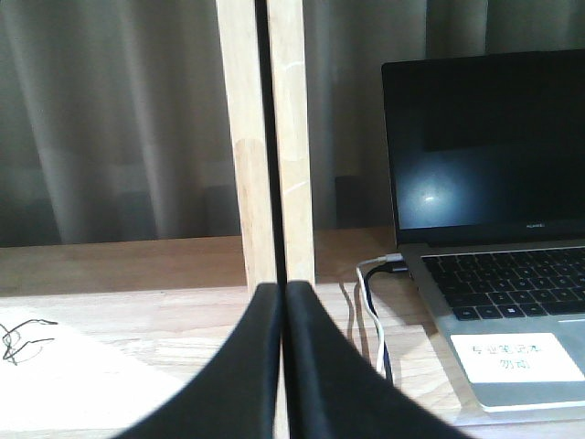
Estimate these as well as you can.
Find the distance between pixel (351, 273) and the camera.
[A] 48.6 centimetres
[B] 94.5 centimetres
[A]
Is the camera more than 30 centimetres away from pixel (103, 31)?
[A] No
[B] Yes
[B]
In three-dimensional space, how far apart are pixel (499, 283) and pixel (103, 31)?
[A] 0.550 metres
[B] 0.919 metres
[A]
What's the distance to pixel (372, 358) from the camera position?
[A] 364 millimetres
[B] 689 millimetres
[A]
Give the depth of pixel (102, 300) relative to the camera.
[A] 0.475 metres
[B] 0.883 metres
[A]
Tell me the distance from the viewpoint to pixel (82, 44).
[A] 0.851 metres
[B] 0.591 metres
[B]
